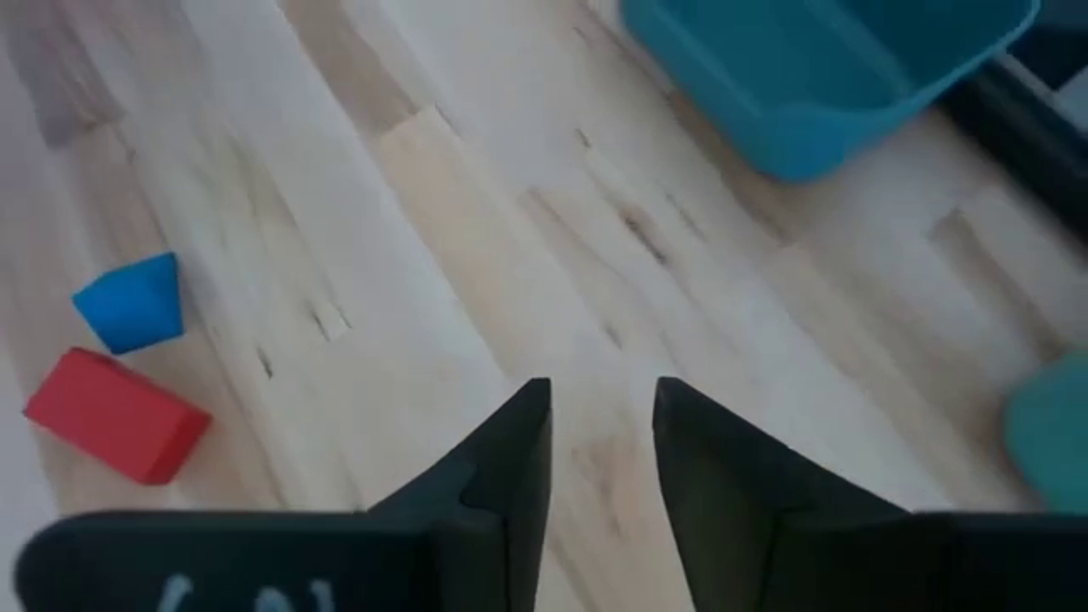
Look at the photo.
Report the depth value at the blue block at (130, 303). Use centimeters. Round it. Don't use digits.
twenty-three centimetres
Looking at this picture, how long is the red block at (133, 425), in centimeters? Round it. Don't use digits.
six centimetres
